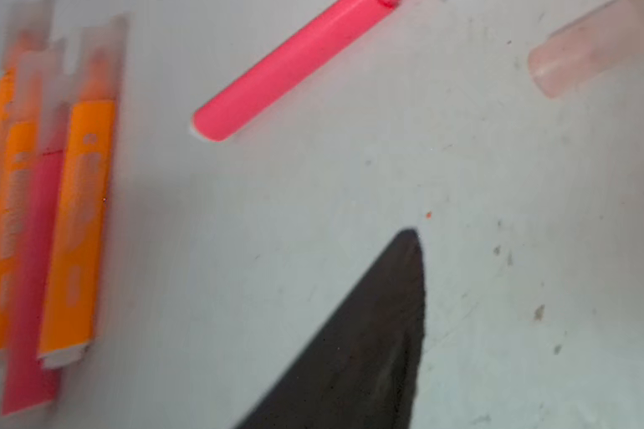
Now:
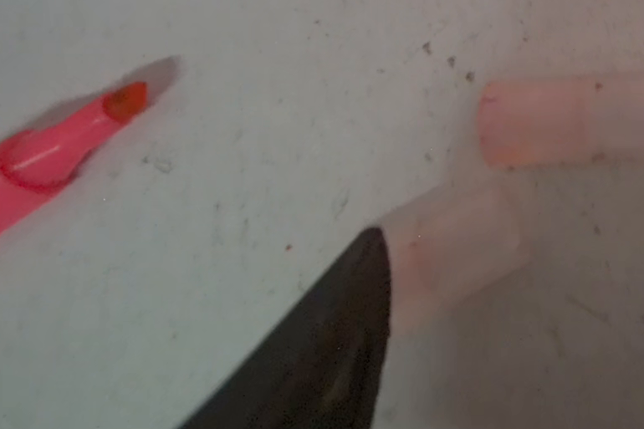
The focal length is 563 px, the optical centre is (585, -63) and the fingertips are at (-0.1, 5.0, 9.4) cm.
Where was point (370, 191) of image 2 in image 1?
[557, 9]
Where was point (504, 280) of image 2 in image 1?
[637, 61]
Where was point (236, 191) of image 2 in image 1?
[480, 11]
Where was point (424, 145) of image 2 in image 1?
out of view
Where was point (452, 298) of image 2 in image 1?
[603, 72]
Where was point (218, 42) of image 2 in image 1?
out of view
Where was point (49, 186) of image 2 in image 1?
[390, 4]
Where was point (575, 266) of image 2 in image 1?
out of view
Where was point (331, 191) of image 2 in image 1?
[534, 9]
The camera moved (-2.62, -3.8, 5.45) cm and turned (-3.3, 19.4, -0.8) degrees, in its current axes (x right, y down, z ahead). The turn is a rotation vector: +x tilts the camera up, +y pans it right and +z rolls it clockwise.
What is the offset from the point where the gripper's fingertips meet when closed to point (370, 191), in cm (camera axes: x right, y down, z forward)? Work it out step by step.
Same point in image 1: (557, 9)
Lens distortion: small
Without the rotation = (557, 9) rotated by (3.3, -19.4, 0.8) degrees = (355, -22)
Disparity in y = -22 − 191 = -213 px
Pixels from centre = -22 − (-63) = 41 px
Depth = (focal length × move down − pixels from centre × move ahead) ÷ disparity = (563 × (-3.8) − 41 × 5.45) ÷ (-213) = (-2139.4 − 223.45) ÷ (-213) = -2362.85 ÷ (-213) = 11.1 cm
Right of the camera ≈ -4.2 cm
Down from the camera ≈ 4.7 cm
Offset = (right, down, depth) − fingertips = (-4.2, 4.7, 11.1) − (-0.1, 5.0, 9.4) = (-4.1, -0.3, 1.7) cm
Would closing now pinch that exact spot? no
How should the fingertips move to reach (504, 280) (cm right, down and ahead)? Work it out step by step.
Same point in image 1: (637, 61)
Lens distortion: small
Without the rotation = (637, 61) rotated by (3.3, -19.4, 0.8) degrees = (442, 29)
Disparity in y = 29 − 280 = -251 px
Pixels from centre = 29 − (-63) = 92 px
Depth = (focal length × move down − pixels from centre × move ahead) ÷ disparity = (563 × (-3.8) − 92 × 5.45) ÷ (-251) = (-2139.4 − 501.4) ÷ (-251) = -2640.8 ÷ (-251) = 10.5 cm
Right of the camera ≈ -1.5 cm
Down from the camera ≈ 6.0 cm
Offset = (right, down, depth) − fingertips = (-1.5, 6.0, 10.5) − (-0.1, 5.0, 9.4) = (-1.4, 1.0, 1.1) cm
Would closing now pinch that exact spot? maybe
